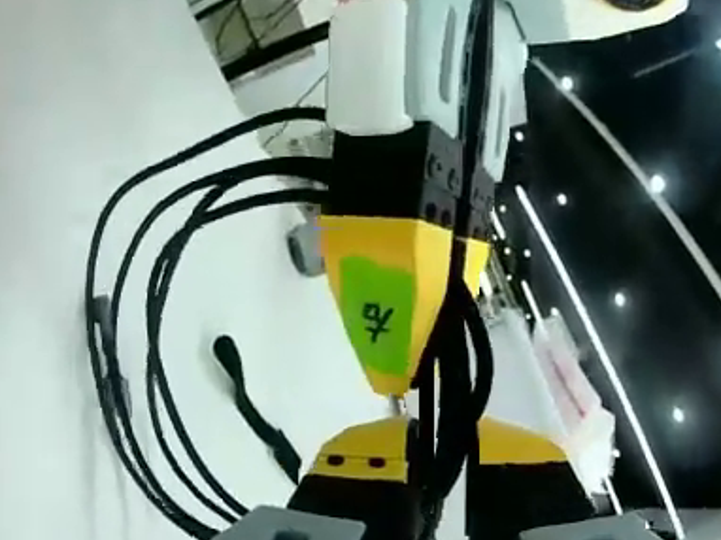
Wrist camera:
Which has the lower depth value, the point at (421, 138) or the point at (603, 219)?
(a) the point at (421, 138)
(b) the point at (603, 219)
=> (a)
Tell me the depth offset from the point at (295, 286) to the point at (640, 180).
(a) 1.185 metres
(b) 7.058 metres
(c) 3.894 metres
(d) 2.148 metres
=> (d)
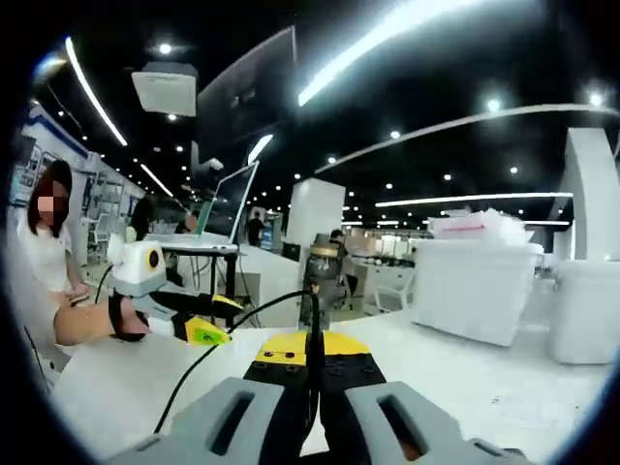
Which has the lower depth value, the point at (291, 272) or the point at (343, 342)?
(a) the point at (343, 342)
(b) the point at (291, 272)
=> (a)
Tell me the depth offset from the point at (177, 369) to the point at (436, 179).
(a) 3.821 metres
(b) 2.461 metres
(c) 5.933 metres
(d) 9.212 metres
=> (a)
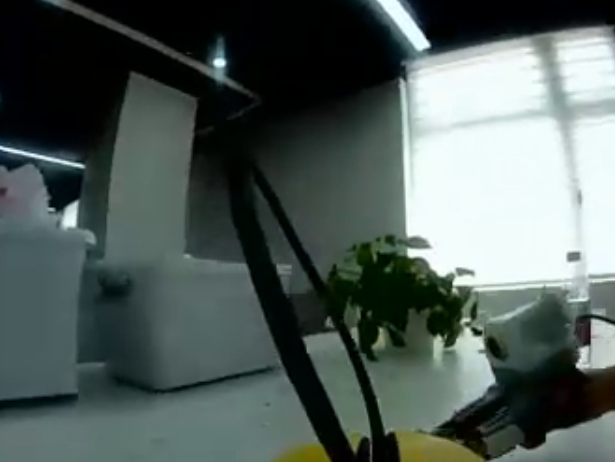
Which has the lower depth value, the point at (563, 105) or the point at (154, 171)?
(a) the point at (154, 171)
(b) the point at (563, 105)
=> (b)
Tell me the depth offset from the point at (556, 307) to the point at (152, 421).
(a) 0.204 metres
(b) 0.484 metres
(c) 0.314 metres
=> (a)
